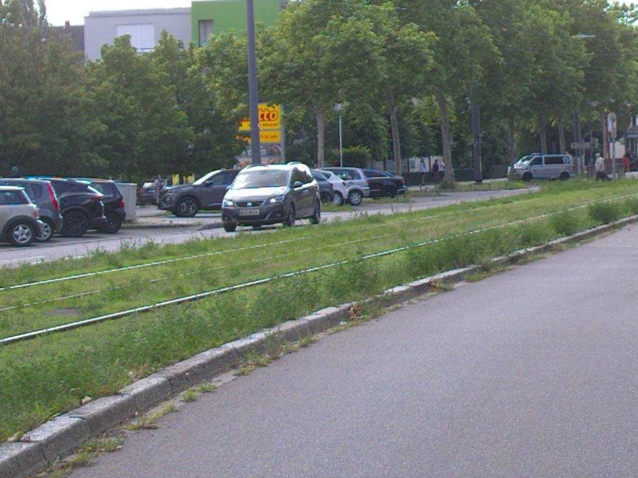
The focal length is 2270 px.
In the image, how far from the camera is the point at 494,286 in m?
25.6

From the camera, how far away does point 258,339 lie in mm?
16882

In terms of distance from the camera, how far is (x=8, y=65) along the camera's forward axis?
77.2 m

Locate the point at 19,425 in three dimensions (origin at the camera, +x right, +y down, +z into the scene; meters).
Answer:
(-1.46, 0.90, 11.17)

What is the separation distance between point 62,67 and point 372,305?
194 ft

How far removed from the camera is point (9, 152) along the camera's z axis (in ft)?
252

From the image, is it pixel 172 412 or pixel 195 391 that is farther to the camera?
pixel 195 391

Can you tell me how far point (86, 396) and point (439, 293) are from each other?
11497 mm

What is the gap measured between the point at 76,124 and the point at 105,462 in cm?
6543

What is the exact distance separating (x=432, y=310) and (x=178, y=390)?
8.09m

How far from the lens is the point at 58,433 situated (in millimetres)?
11505

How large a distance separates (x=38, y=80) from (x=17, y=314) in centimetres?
5645

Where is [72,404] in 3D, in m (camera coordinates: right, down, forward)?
(-1.36, 0.91, 12.58)

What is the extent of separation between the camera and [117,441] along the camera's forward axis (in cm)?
1203

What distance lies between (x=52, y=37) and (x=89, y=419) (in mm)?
64678

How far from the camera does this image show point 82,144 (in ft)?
249

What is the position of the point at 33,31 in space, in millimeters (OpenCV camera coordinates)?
(-9913, -7165, 79076)

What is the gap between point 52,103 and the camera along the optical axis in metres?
77.7

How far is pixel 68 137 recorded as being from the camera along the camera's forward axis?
75825mm
